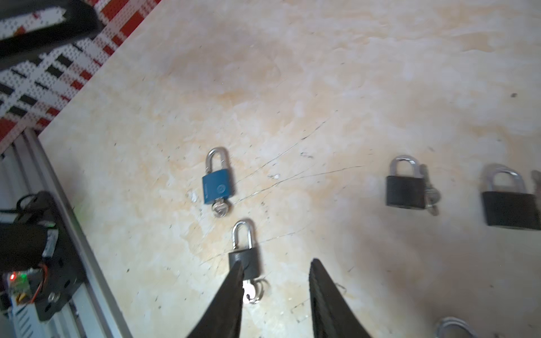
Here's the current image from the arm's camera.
Operator: To drag the keyed dark padlock located at (404, 195) away from the keyed blue padlock located at (217, 180), should I pull it rightward in the picture?
Robot: yes
Operator: If you extend the line from the keyed blue padlock located at (217, 180) through the keyed dark padlock located at (404, 195) beyond the keyed dark padlock located at (404, 195), does it keep heading left or right horizontally?
Robot: right
